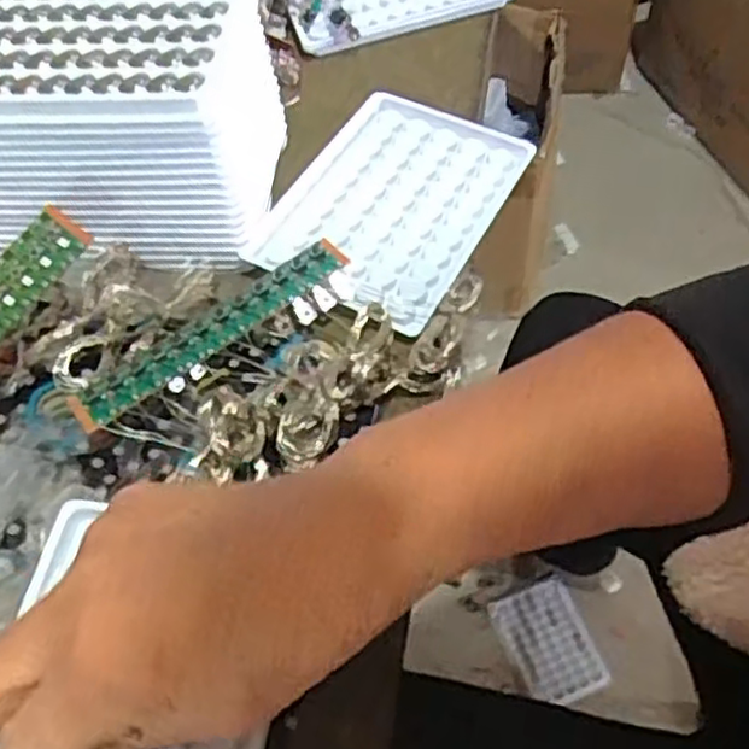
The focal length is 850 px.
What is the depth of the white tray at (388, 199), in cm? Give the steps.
Endpoints: (455, 116), (340, 300)
Physical size ≈ 10.6 cm
Apparent size = √((455 − 340)² + (300 − 116)²) = 217 px
Depth = focal length × physical size ÷ apparent size = 850 × 10.6 ÷ 217 = 41.5 cm
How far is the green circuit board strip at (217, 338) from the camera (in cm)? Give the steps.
Endpoints: (76, 419), (343, 252)
Physical size ≈ 13.2 cm
Apparent size = √((343 − 76)² + (419 − 252)²) = 315 px
Depth = focal length × physical size ÷ apparent size = 850 × 13.2 ÷ 315 = 35.6 cm
